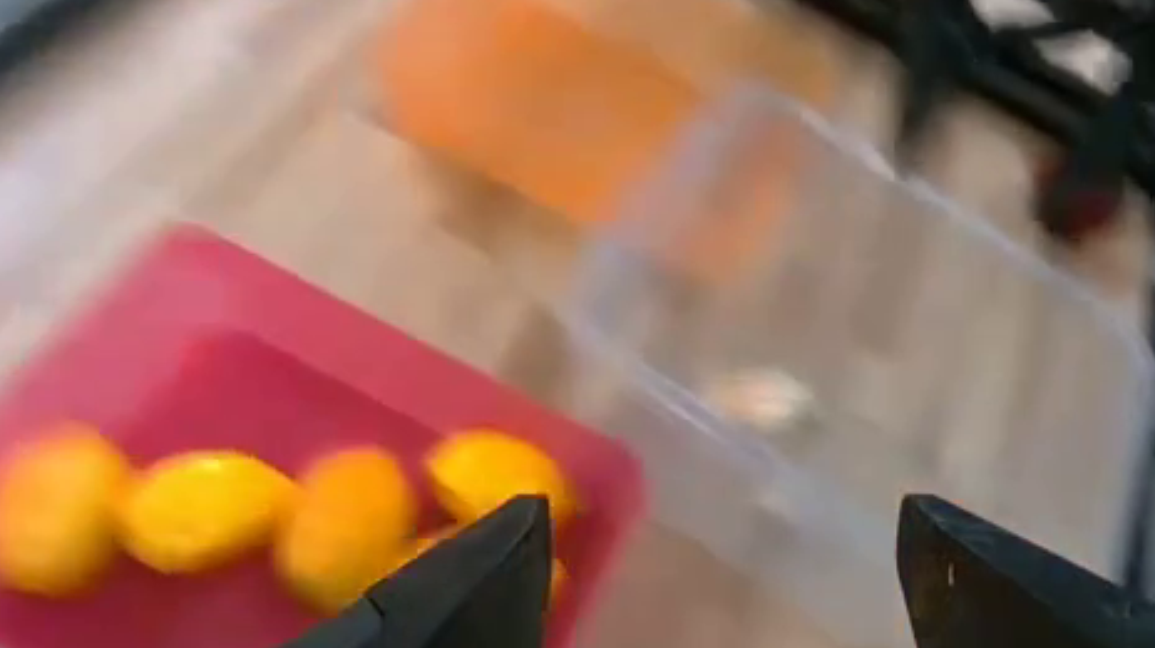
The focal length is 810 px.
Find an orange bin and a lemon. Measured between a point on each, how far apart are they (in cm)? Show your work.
Orange bin: pixel (560, 45), depth ~ 58.0 cm
Lemon: pixel (63, 475), depth ~ 32.9 cm
Difference across the image ~ 33.5 cm
Depth difference = 58.0 - 32.9 = 25.1 cm
Distance = sqrt(difference across the image**2 + depth difference**2) = sqrt(33.5**2 + 25.1**2) = 41.9 cm
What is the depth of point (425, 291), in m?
0.464
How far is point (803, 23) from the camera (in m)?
0.668
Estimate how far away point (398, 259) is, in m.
0.468
